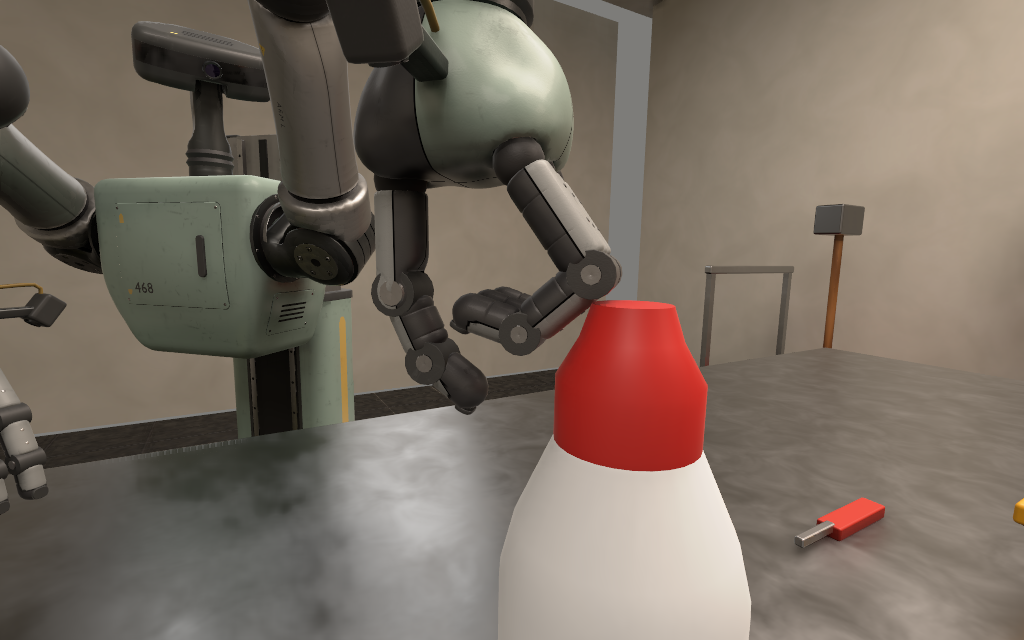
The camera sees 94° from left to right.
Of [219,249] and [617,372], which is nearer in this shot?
[617,372]

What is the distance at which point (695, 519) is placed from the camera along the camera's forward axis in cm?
14.8

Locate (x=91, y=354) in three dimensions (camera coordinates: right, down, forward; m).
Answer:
(-2.328, 0.191, 2.663)

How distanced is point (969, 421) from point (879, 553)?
0.502 m

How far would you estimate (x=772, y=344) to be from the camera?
10.085 feet

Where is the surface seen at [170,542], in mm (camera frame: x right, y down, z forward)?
(-276, 180, 388)

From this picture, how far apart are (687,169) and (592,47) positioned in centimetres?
142.6

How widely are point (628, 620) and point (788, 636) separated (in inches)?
9.65

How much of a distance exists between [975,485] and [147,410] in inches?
138.74

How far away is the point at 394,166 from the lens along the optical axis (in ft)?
0.627

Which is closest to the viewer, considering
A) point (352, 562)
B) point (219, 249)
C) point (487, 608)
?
point (487, 608)

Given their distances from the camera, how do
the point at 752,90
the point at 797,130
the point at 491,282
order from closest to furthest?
the point at 797,130 < the point at 752,90 < the point at 491,282

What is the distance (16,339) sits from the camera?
250.2 centimetres

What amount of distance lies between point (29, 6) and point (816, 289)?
440.7cm

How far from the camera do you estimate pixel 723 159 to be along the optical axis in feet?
10.835

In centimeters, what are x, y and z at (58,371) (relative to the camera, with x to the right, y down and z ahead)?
(-245.4, 27.9, 260.2)

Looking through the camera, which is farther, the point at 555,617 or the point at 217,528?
the point at 217,528

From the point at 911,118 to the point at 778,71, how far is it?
838mm

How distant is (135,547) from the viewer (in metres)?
0.381

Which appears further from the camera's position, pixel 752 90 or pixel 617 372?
pixel 752 90

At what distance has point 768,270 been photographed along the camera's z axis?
2.510 meters

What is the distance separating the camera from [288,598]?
329 mm

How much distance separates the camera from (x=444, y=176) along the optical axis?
0.195 metres
